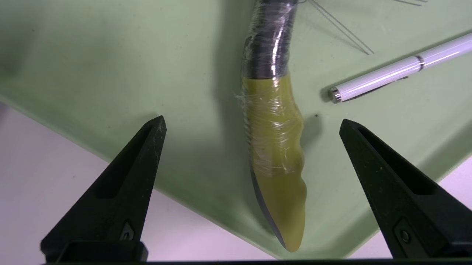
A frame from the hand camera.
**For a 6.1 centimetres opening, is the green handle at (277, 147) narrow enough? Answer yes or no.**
Yes

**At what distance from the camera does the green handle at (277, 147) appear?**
Approximately 4.4 inches.

